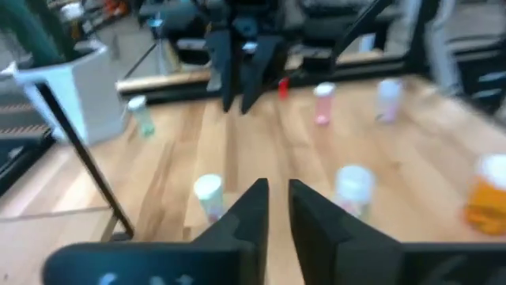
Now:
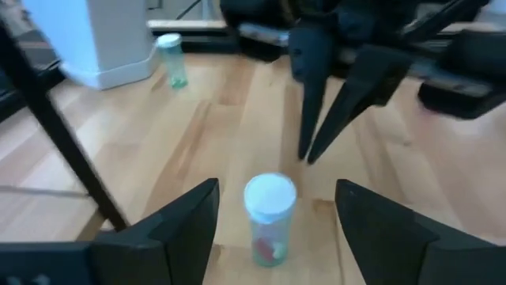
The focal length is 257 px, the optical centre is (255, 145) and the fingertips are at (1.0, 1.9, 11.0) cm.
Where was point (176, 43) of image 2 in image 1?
[143, 103]
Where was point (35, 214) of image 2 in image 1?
[73, 227]
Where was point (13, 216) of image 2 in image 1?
[61, 231]
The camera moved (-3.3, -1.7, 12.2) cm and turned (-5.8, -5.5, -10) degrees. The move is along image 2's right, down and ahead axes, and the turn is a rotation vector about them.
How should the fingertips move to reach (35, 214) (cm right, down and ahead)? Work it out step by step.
Same point in image 1: (73, 227)
Lens distortion: small
Corrected for the turn = (73, 227) rotated by (5.8, 5.5, 10) degrees = (103, 167)
Disparity in x = 103 - 35 = 68 px
Pixels from centre = 103 - 255 = -152 px
Depth = (focal length * move right - pixels from centre * move ahead) / disparity = (257 * (-3.3) - (-152) * 12.2) / 68 = (-848.1 - (-1854.4)) / 68 = 1006.3 / 68 = 14.8 cm
Right of the camera: about -12.9 cm
Down from the camera: about 4.0 cm
Offset = (right, down, depth) - fingertips = (-12.9, 4.0, 14.8) - (1.0, 1.9, 11.0) = (-13.9, 2.1, 3.8) cm
Would closing now pinch that exact spot? no
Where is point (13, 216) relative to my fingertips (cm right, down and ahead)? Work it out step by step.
Same point in image 1: (61, 231)
Lens distortion: small
Corrected for the turn = (61, 231) rotated by (5.8, 5.5, 10) degrees = (92, 169)
Disparity in x = 92 - 13 = 79 px
Pixels from centre = 92 - 255 = -163 px
Depth = (focal length * move right - pixels from centre * move ahead) / disparity = (257 * (-3.3) - (-163) * 12.2) / 79 = (-848.1 - (-1988.6)) / 79 = 1140.5 / 79 = 14.4 cm
Right of the camera: about -13.7 cm
Down from the camera: about 4.1 cm
Offset = (right, down, depth) - fingertips = (-13.7, 4.1, 14.4) - (1.0, 1.9, 11.0) = (-14.7, 2.2, 3.4) cm
Would closing now pinch that exact spot? no
